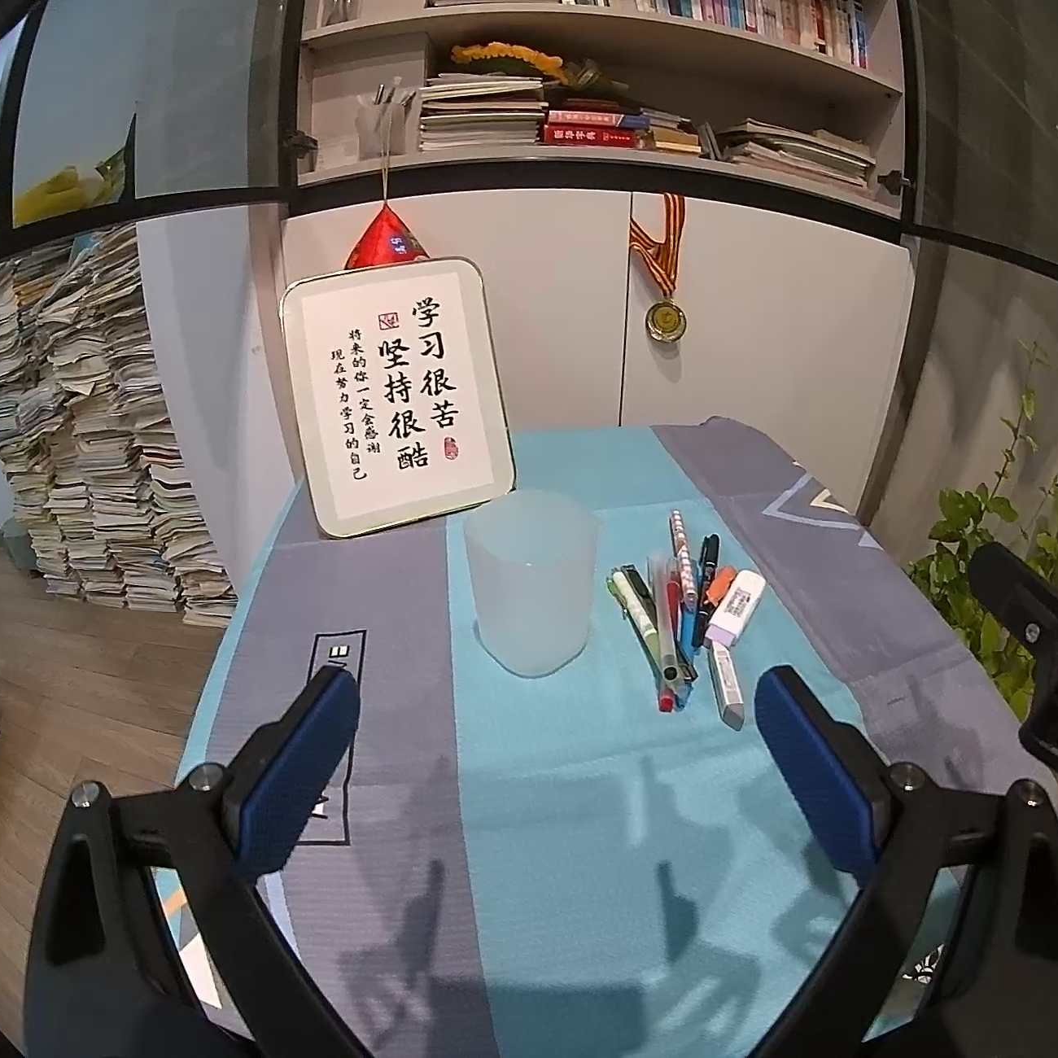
Q: To switch this shot from landscape to portrait, suppose you rotate it a quarter turn to the right, clockwise. Would the white correction tape then sit above or below the framed calligraphy sign?
A: below
Q: A tool is carried from the white correction tape straight over to the frosted translucent cup. Does it head left or right in the picture?
A: left
Q: Claim one says the frosted translucent cup is the smaller object; claim two says the framed calligraphy sign is the smaller object. Which is wrong, claim one or claim two?
A: claim two
Q: Towing the frosted translucent cup and the framed calligraphy sign away from the lens together, is the framed calligraphy sign the trailing one?
A: no
